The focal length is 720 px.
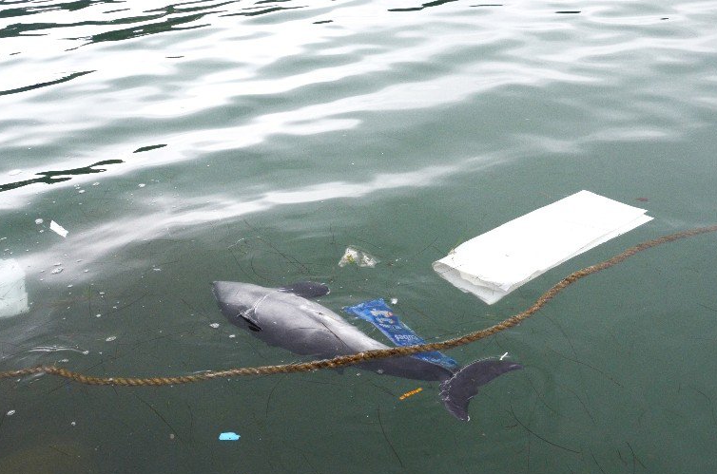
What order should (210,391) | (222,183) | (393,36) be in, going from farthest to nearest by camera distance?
(393,36)
(222,183)
(210,391)

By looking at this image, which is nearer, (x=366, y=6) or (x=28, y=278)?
(x=28, y=278)

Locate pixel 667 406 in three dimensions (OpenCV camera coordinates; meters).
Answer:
(1.53, 0.84, 3.55)

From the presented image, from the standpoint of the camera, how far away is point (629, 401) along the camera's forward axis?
3.60m

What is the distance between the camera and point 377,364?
3.89m

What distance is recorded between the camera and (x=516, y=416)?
3.54 meters

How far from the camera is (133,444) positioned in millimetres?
3633

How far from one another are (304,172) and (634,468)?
3940 mm

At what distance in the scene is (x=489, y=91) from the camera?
7.79 m

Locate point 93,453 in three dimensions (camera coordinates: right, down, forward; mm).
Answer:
(-1315, 1077, 3588)

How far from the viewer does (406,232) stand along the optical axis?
526cm

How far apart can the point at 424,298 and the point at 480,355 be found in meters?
0.64

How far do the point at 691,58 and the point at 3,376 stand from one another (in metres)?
7.63

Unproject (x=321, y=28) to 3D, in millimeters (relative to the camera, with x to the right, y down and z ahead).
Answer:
(-539, -3082, 10760)

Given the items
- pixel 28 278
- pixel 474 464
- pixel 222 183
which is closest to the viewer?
pixel 474 464

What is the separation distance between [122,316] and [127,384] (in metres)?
0.73

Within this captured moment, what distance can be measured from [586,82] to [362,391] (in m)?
5.33

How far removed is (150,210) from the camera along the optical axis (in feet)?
19.5

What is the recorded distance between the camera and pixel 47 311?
4723 millimetres

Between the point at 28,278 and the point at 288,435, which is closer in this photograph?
the point at 288,435

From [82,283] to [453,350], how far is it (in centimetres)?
263

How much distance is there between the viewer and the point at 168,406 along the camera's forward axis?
386 cm
